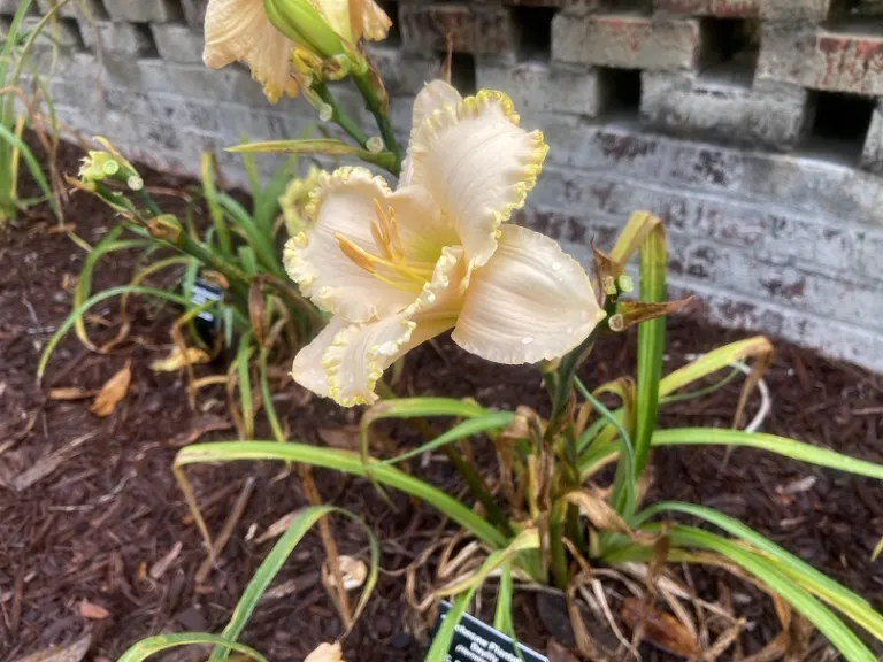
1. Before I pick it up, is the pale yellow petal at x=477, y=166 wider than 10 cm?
No.
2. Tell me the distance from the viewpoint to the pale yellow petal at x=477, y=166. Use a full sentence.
In this image, the depth of the pale yellow petal at x=477, y=166 is roughly 38.1 cm.
